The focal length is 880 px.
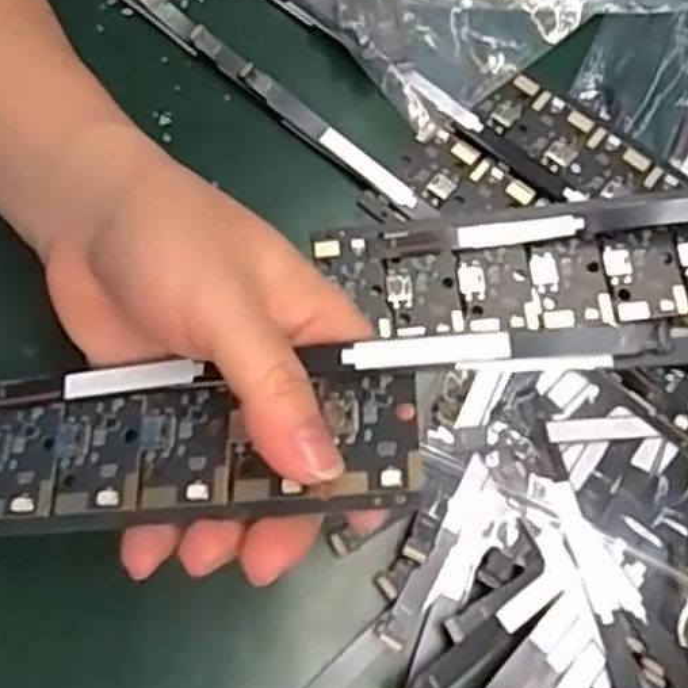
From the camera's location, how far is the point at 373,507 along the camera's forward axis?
0.194 metres

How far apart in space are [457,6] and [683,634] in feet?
0.677

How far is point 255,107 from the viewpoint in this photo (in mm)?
289

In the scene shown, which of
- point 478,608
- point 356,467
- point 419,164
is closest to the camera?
point 356,467

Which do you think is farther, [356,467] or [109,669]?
[109,669]

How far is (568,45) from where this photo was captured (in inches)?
11.71

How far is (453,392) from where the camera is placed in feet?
0.869

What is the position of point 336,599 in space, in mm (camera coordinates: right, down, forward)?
(-2, 70, 249)

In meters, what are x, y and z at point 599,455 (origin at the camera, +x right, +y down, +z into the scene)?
(0.074, 0.032, 0.264)

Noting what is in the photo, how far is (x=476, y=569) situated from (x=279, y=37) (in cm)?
18.9

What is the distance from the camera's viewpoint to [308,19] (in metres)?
0.300

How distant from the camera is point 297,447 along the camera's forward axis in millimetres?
185

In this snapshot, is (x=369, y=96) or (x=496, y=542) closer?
(x=496, y=542)

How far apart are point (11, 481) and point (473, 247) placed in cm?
14.9

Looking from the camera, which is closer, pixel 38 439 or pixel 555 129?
pixel 38 439

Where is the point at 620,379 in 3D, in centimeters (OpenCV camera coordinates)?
(8.3, 1.0, 26.9)

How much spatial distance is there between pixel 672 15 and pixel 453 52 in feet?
0.255

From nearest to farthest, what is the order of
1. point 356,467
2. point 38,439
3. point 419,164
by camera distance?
point 356,467 → point 38,439 → point 419,164

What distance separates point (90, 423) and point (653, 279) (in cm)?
17.3

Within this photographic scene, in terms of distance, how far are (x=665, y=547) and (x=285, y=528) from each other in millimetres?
117

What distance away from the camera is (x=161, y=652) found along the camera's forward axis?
245 millimetres

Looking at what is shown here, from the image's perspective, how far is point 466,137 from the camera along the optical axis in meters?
0.289

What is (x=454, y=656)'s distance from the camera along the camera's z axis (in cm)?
23.7
